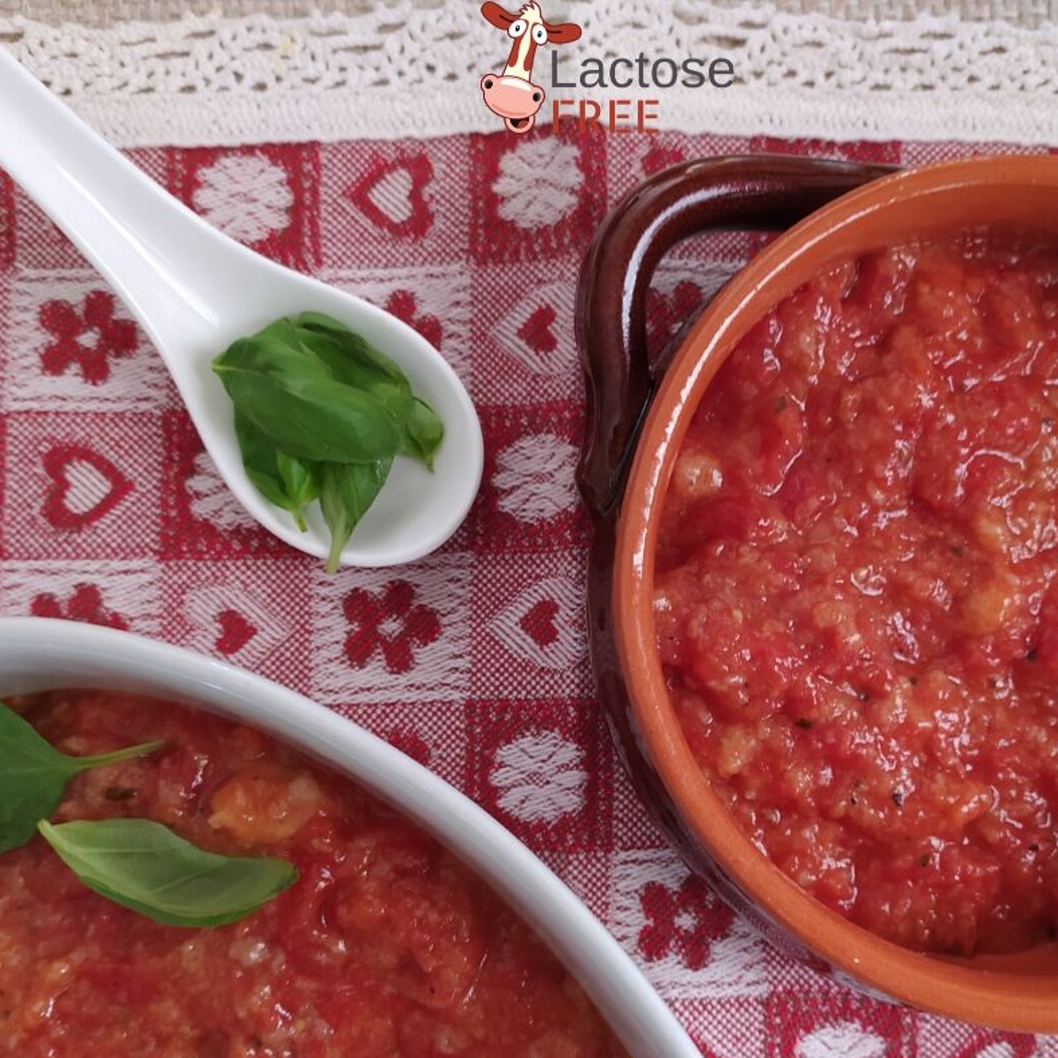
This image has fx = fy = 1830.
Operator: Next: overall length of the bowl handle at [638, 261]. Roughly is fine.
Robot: About 6 centimeters.
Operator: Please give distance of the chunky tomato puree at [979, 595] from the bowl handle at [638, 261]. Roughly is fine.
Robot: About 7 centimeters.
